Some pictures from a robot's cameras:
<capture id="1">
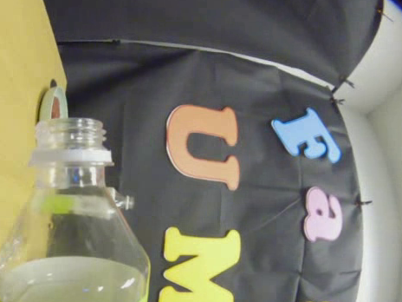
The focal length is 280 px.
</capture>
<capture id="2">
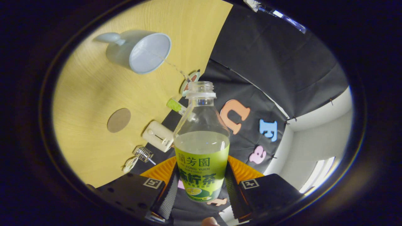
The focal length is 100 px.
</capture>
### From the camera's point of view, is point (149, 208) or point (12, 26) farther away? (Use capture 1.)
point (149, 208)

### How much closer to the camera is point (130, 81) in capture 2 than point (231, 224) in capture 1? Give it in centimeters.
66.5 cm

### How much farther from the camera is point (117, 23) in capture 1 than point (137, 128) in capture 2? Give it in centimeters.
40.7 cm

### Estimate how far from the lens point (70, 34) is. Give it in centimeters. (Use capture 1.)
86.9 cm

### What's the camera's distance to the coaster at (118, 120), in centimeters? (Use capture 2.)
27.8 cm

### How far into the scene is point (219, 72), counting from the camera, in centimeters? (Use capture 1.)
109.4 cm

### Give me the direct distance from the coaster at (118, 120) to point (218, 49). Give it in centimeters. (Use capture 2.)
99.5 cm

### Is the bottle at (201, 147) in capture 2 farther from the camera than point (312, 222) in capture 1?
nope

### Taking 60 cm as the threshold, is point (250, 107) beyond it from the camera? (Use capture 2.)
yep

